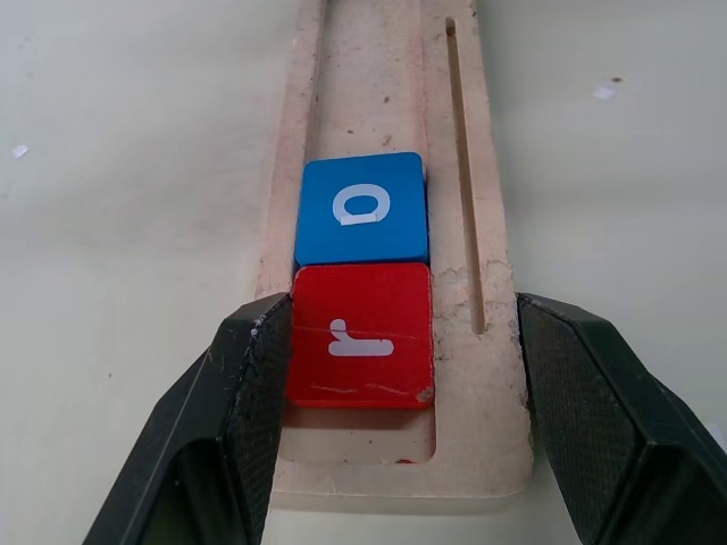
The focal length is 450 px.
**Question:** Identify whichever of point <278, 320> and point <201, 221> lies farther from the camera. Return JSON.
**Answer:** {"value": "point <201, 221>"}

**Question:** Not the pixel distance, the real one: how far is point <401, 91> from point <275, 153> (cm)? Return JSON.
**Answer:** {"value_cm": 4.1}

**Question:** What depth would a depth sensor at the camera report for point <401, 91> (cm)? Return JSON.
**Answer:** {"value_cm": 12.8}

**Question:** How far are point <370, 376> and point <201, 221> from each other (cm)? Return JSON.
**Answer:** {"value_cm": 6.5}

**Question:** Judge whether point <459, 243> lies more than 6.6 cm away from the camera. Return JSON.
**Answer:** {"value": true}

